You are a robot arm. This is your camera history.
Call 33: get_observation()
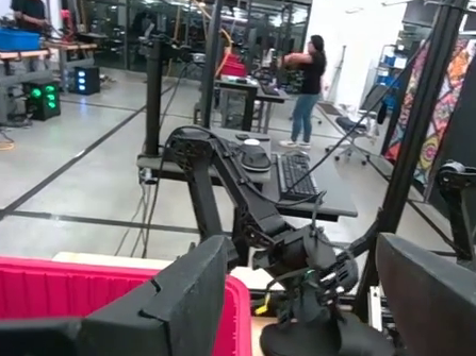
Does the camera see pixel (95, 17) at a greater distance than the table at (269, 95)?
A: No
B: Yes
B
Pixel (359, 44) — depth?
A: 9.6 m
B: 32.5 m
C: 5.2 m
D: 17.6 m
C
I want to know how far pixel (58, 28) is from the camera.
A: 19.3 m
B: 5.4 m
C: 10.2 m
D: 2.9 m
B
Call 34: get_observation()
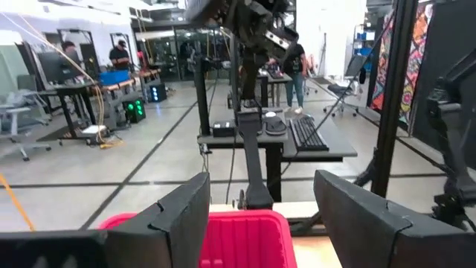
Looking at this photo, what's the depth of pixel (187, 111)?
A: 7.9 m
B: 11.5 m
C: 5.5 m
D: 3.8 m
C
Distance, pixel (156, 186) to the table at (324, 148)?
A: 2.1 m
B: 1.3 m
A
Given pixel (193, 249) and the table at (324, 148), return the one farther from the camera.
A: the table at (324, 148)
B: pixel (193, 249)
A
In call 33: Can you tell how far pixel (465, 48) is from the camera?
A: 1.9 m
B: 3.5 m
B
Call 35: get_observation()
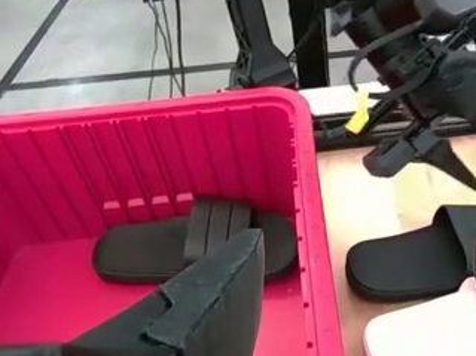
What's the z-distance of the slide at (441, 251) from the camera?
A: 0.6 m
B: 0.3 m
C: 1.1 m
A
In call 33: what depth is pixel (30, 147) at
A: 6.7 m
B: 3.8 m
B
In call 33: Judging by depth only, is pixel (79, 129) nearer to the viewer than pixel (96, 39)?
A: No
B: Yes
B
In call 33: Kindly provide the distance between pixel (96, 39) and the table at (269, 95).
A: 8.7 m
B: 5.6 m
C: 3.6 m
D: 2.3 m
C
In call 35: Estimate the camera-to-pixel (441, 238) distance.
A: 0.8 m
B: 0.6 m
B
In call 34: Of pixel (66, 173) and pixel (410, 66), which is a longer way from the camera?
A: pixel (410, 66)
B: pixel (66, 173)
A
